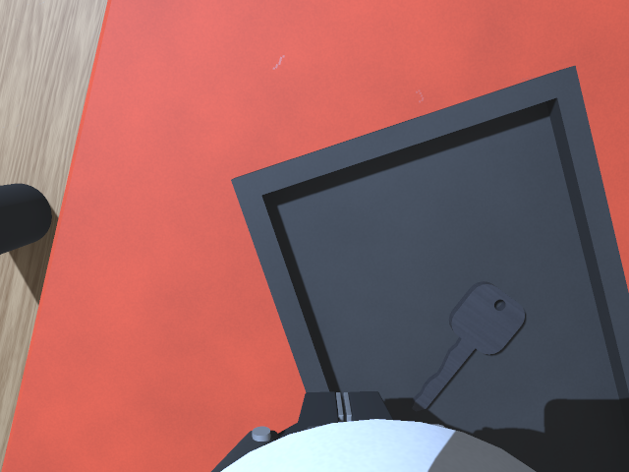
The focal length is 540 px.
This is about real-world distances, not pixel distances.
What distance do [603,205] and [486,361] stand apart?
66mm

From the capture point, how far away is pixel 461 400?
7.68 inches

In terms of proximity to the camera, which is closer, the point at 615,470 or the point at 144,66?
the point at 144,66

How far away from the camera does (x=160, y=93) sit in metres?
0.179

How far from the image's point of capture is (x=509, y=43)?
0.581 ft

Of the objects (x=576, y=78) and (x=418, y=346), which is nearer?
(x=576, y=78)

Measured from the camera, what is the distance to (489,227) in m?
0.184

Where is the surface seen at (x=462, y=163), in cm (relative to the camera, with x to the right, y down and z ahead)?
(4.9, -2.4, 18.1)

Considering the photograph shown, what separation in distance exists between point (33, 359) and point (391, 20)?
6.73 inches

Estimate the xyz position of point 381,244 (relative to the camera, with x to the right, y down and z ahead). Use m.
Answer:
(0.023, 0.003, 0.185)

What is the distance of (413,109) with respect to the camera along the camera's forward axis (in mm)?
180

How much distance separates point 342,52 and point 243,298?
0.296ft

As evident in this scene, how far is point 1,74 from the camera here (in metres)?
0.758

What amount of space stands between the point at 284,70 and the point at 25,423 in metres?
0.158

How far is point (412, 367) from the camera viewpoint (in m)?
0.193

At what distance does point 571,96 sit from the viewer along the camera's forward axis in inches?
6.66

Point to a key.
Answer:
(474, 333)

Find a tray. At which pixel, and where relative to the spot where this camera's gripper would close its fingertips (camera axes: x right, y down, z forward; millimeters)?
(443, 230), offset (36, -54, 21)
